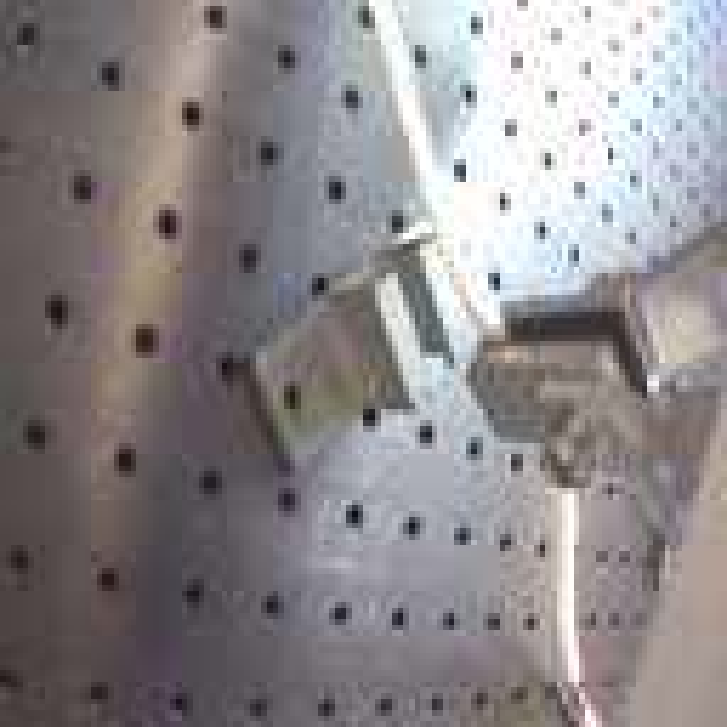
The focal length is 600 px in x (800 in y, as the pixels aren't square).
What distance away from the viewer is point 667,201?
0.312 m

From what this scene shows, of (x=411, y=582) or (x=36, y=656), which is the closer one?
(x=36, y=656)

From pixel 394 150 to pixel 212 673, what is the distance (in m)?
0.137

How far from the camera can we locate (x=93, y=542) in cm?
14.0

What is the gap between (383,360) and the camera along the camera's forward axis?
16.6 cm

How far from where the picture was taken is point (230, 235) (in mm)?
162

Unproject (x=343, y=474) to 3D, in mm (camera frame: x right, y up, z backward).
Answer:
(-8, -25, -185)

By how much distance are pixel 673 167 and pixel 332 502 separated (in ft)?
0.867

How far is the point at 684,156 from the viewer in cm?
32.7

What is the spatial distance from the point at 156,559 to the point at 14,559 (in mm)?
40

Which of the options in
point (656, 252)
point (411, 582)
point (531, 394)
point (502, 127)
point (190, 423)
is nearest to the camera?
point (531, 394)

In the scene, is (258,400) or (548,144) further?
(548,144)

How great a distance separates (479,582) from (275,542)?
89 mm

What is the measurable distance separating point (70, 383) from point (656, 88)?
0.322 meters

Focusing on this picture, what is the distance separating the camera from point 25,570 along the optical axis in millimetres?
138

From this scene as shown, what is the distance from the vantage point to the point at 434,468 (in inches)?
8.13

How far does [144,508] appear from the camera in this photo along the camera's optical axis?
149 millimetres

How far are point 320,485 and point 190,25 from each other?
0.358ft

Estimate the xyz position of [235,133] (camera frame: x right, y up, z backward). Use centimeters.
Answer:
(-3.8, 5.0, -16.2)

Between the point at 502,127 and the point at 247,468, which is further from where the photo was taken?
the point at 502,127

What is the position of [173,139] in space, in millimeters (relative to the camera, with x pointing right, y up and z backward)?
(-53, 47, -152)

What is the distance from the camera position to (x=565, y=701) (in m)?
0.256

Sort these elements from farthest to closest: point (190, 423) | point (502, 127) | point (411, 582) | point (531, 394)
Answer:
1. point (502, 127)
2. point (411, 582)
3. point (190, 423)
4. point (531, 394)
